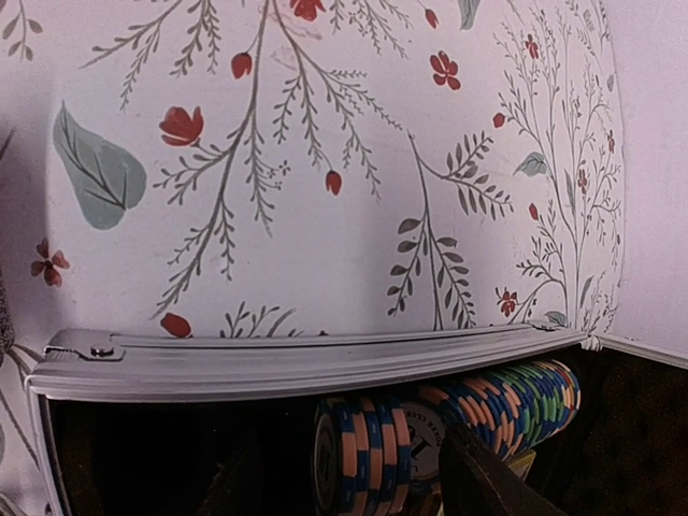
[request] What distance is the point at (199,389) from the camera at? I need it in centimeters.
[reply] ~6.2 cm
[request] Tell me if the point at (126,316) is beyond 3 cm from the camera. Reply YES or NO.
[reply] YES
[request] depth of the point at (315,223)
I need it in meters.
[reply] ~0.107 m
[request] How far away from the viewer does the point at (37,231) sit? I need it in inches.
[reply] ~2.7 in
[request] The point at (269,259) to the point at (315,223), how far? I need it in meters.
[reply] ~0.017 m
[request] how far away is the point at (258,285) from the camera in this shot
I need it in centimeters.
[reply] ~10.0 cm
